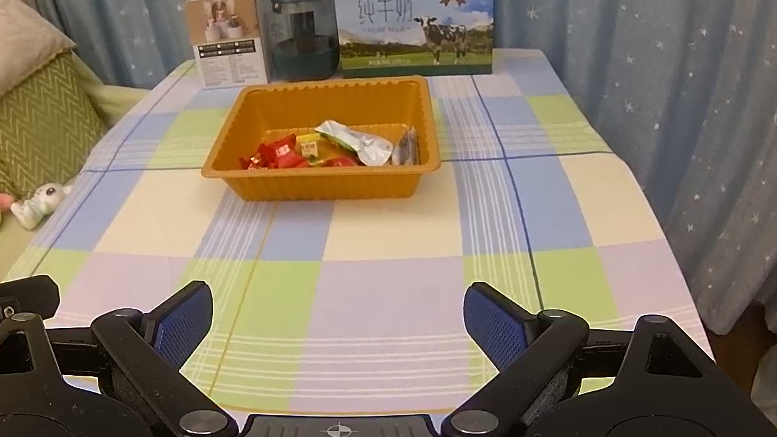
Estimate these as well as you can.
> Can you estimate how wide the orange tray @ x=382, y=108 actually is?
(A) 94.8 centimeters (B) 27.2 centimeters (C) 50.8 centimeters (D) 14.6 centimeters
B
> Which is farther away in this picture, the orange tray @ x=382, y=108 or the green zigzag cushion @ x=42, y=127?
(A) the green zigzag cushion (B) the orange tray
A
